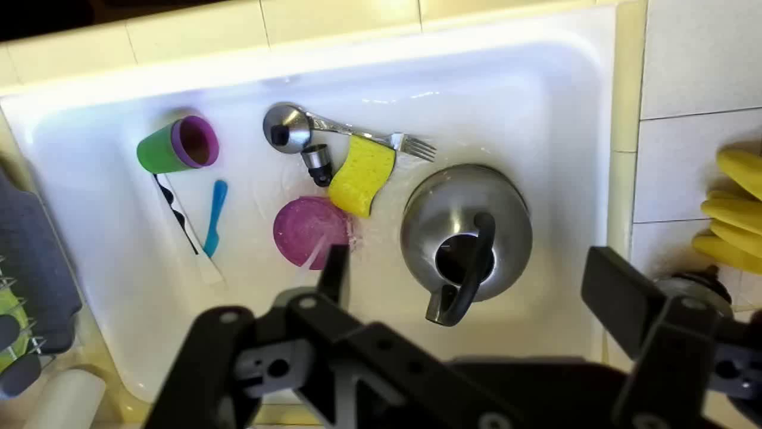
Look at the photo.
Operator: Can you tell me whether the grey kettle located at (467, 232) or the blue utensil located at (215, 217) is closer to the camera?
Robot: the grey kettle
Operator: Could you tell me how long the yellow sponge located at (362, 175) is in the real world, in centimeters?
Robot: ~11.9 cm
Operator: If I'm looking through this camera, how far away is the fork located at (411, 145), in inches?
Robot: ~25.0 in
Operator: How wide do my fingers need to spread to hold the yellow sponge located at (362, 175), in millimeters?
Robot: ~71 mm
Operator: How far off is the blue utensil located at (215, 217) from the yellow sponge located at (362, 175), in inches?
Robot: ~10.8 in
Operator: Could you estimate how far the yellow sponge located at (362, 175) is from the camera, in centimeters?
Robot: ~65.5 cm
